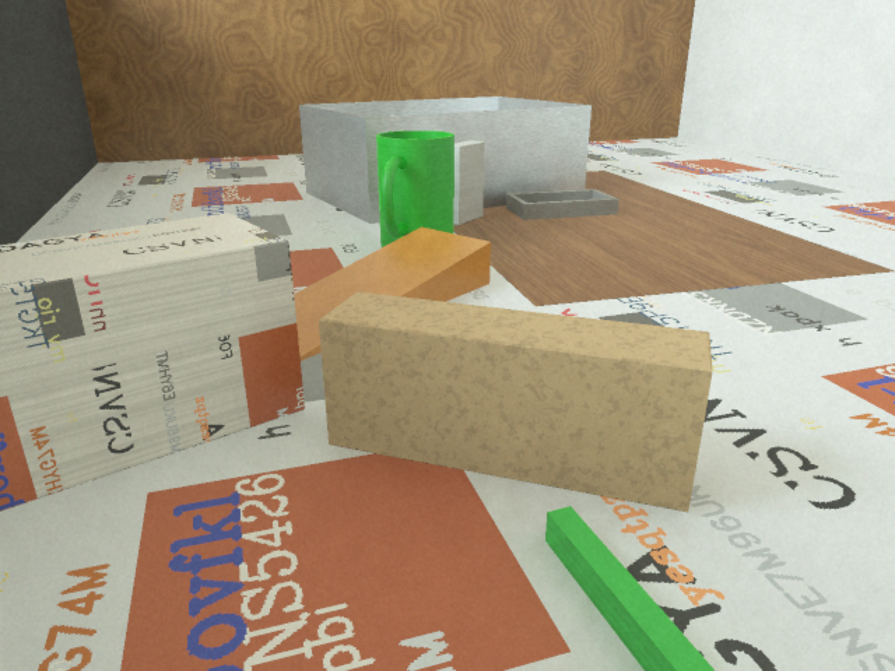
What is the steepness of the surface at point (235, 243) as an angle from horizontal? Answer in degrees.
2
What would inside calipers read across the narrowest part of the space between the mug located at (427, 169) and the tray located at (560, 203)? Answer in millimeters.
109
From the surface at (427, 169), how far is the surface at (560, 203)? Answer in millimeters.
199
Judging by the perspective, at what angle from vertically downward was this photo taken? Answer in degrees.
67
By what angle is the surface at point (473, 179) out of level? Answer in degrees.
90
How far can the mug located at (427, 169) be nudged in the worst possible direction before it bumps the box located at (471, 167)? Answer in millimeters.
47
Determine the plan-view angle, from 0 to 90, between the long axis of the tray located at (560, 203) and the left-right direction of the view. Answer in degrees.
14
